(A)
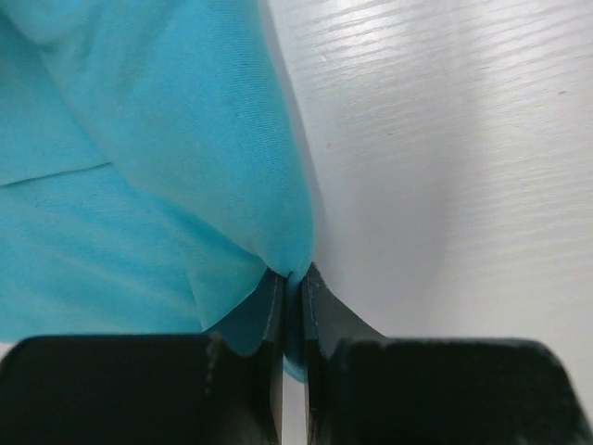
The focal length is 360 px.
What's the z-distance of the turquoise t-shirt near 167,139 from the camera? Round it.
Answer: 14 cm.
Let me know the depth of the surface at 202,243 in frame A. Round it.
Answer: 15 cm.
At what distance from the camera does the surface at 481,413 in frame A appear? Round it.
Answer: 3 cm.
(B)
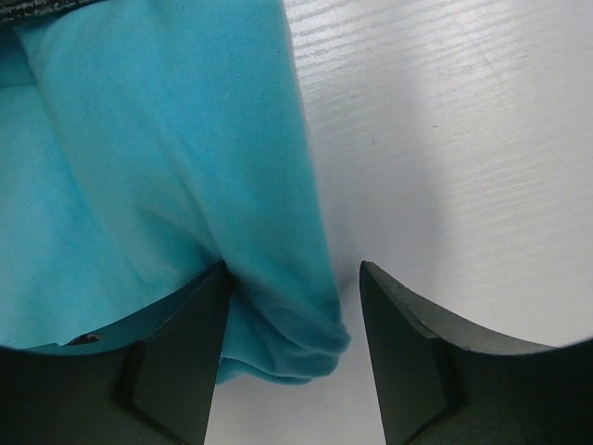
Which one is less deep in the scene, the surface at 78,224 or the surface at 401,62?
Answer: The surface at 401,62.
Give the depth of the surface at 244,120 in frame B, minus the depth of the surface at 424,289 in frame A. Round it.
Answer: -3 cm.
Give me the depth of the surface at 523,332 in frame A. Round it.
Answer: 15 cm.
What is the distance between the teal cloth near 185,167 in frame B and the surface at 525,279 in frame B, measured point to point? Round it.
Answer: 14 cm.
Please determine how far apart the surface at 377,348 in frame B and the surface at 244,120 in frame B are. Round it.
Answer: 9 cm.
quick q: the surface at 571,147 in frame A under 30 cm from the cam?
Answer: Yes.
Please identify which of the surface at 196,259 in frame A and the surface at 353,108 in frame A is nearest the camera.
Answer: The surface at 353,108 in frame A.
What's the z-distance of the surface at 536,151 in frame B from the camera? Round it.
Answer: 13 cm.
